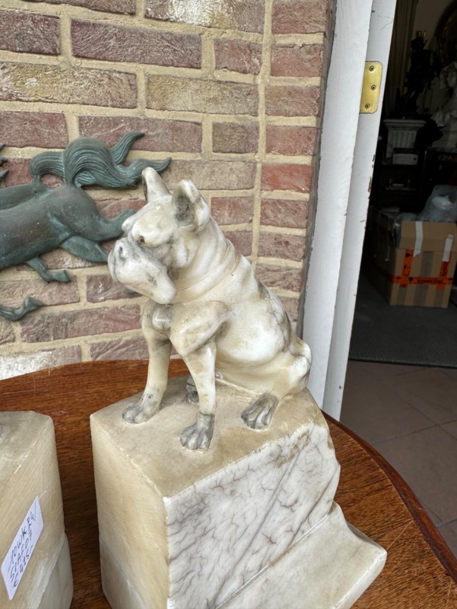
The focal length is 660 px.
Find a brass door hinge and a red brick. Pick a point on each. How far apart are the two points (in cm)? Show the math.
Brass door hinge: at (371, 87), depth ≈ 119.5 cm
Red brick: at (135, 44), depth ≈ 100.9 cm
Difference in the image plane ≈ 39.8 cm
Depth difference = 119.5 - 100.9 = 18.6 cm
Distance = √(difference in the image plane² + depth difference²) = √(39.8² + 18.6²) = 43.9 cm
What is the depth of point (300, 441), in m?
0.757
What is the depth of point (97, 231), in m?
1.083
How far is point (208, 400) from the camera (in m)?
0.717
